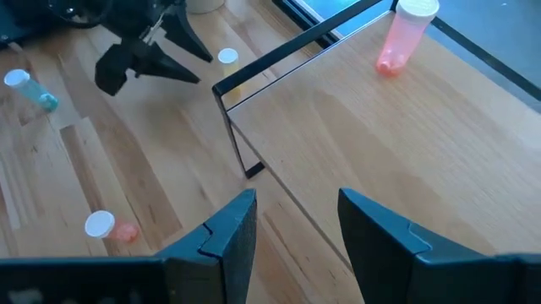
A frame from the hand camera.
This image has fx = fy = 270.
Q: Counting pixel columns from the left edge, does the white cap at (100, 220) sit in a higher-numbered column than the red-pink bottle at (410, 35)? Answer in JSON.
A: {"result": "no"}
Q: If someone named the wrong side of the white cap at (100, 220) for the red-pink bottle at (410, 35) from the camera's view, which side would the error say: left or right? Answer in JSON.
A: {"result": "left"}
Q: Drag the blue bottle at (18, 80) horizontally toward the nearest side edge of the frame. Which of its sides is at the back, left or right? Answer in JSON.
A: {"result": "right"}
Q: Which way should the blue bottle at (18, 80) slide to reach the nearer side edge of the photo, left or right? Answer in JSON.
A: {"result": "left"}
